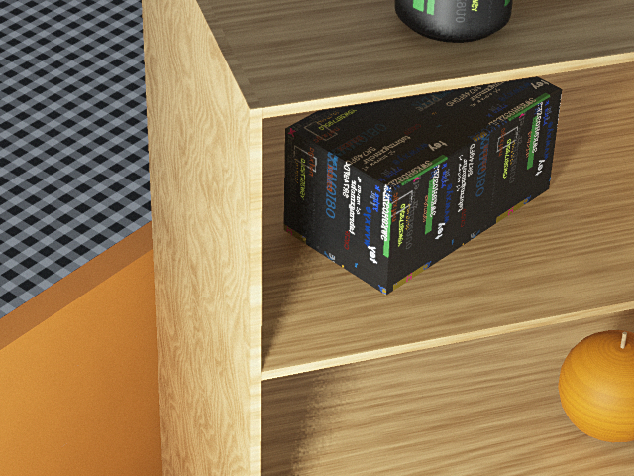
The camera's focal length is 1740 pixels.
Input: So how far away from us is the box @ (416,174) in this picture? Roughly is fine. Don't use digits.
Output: eighty-four centimetres
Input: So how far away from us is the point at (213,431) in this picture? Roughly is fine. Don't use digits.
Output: ninety-five centimetres
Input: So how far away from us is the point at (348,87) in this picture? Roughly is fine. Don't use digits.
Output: seventy-five centimetres
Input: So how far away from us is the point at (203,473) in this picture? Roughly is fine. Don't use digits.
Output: one hundred centimetres
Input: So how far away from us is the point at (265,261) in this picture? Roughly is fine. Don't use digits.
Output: eighty-nine centimetres
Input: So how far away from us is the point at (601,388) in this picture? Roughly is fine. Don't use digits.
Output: ninety-seven centimetres
